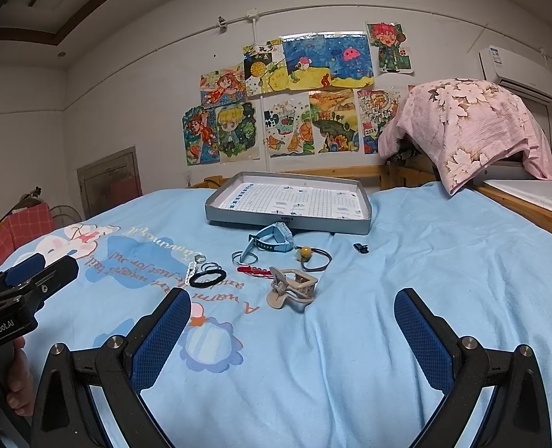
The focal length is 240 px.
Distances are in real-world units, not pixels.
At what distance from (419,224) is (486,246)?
154 millimetres

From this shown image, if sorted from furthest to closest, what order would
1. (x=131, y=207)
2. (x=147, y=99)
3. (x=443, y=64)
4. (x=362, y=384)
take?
(x=147, y=99) > (x=443, y=64) > (x=131, y=207) > (x=362, y=384)

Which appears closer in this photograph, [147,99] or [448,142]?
[448,142]

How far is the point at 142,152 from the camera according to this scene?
1.548 metres

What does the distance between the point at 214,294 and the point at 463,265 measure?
1.028 feet

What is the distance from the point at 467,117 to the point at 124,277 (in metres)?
0.833

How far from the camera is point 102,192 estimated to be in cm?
175.6

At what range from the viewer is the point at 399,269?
0.281 meters

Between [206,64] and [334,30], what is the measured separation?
2.713ft

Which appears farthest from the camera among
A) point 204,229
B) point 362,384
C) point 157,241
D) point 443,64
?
point 443,64

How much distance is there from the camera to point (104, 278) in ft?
0.984

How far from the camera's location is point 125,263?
355mm

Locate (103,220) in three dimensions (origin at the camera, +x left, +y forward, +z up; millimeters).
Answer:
(469, 535, 7)

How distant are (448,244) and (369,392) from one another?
0.789 feet

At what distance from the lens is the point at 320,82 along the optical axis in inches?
46.67

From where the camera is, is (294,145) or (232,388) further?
(294,145)

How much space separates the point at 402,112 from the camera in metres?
0.675

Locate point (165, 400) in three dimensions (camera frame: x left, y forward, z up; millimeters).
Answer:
(91, 140, -140)

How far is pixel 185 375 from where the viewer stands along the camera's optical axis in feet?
0.544

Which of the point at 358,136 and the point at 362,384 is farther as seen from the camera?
the point at 358,136

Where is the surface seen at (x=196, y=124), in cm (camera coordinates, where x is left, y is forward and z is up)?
(51.8, 140.4, 63.5)

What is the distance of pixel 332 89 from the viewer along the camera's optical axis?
118.4 centimetres

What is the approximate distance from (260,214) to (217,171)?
1092mm
